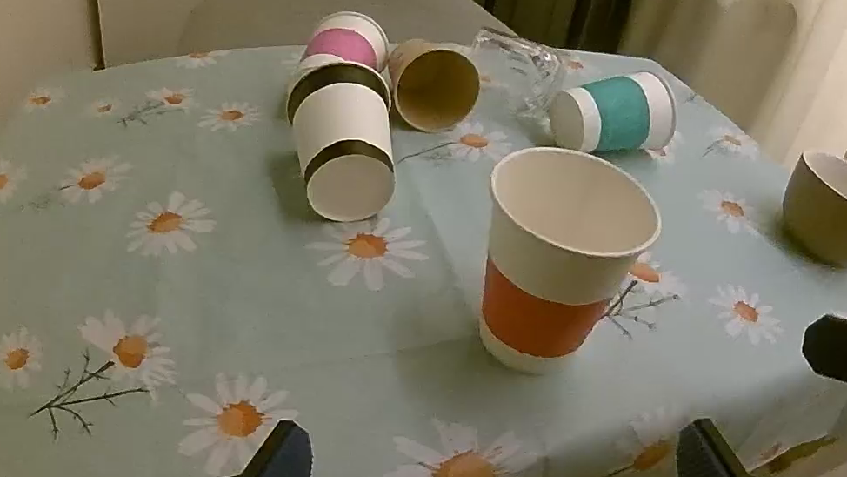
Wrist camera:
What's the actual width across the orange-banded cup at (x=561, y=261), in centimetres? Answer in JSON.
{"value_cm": 6.1}
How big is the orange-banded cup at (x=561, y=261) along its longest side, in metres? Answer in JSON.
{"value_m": 0.098}
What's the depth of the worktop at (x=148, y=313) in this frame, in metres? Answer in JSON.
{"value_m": 0.241}
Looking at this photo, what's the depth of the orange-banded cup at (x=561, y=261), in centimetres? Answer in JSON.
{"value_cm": 20.2}
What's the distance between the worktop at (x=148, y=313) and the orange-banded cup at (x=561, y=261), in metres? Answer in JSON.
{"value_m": 0.214}
